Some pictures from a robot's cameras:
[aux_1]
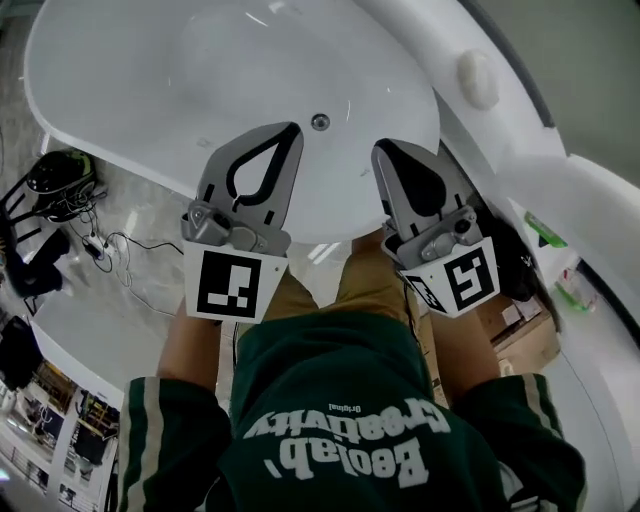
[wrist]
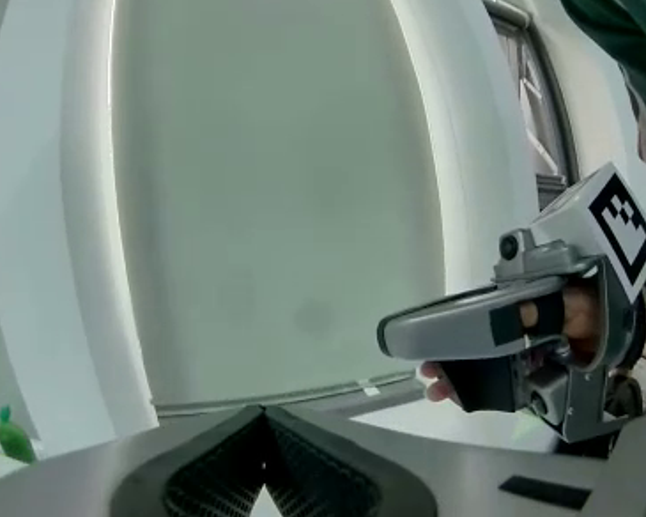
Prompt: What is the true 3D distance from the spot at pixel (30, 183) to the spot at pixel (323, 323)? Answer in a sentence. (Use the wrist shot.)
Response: Measured in 3D, the distance from the spot at pixel (30, 183) to the spot at pixel (323, 323) is 62.9 centimeters.

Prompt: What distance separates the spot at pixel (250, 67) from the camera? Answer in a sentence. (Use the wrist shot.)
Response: The spot at pixel (250, 67) has a depth from the camera of 52.2 centimeters.

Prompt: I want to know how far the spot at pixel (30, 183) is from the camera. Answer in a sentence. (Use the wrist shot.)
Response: The range from the camera to the spot at pixel (30, 183) is 26.7 centimeters.

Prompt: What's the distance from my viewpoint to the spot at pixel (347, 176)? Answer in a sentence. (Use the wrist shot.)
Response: The picture puts the spot at pixel (347, 176) at a depth of 59.1 centimeters.

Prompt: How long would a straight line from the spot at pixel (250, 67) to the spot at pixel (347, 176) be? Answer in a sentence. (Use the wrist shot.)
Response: The Euclidean distance from the spot at pixel (250, 67) to the spot at pixel (347, 176) measures 32.8 centimeters.

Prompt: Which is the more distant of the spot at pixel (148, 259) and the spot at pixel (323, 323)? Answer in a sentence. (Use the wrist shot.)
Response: When the spot at pixel (148, 259) and the spot at pixel (323, 323) are compared by camera distance, the farther is the spot at pixel (323, 323).

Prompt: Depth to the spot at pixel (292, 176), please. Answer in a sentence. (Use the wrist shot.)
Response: The picture puts the spot at pixel (292, 176) at a depth of 55.8 centimeters.

